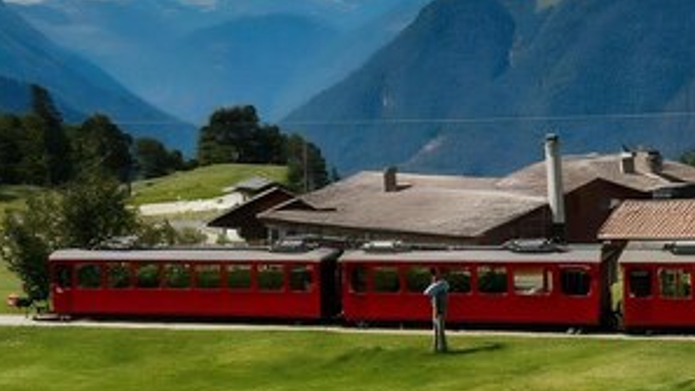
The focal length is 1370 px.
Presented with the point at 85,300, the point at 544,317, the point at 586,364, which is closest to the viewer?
the point at 586,364

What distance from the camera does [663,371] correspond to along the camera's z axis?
3731 cm

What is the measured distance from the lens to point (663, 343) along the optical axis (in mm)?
41835

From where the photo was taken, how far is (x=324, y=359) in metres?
44.0

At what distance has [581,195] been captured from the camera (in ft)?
255

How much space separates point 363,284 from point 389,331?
2.60m

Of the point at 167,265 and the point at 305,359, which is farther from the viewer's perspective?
the point at 167,265

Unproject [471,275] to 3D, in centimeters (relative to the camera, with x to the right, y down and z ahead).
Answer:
(437, 281, 4820)

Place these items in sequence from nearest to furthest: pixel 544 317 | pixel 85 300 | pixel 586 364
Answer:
pixel 586 364 < pixel 544 317 < pixel 85 300

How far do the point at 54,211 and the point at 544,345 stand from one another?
29.9 meters

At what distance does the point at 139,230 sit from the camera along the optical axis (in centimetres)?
6950

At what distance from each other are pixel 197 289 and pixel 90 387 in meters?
11.9

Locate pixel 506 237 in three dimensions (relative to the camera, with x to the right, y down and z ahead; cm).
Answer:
(749, 199, 6429)

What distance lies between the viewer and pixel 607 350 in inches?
1629

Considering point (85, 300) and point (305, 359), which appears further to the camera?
point (85, 300)

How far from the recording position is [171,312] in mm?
54154

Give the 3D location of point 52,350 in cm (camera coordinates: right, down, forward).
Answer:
(-1033, 544, 4930)

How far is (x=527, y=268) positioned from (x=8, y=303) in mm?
29863

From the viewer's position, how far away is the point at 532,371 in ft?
131

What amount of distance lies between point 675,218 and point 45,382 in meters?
31.6

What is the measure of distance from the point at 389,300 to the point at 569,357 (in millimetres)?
9850

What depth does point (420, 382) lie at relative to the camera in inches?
1564

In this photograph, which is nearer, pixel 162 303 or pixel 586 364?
pixel 586 364
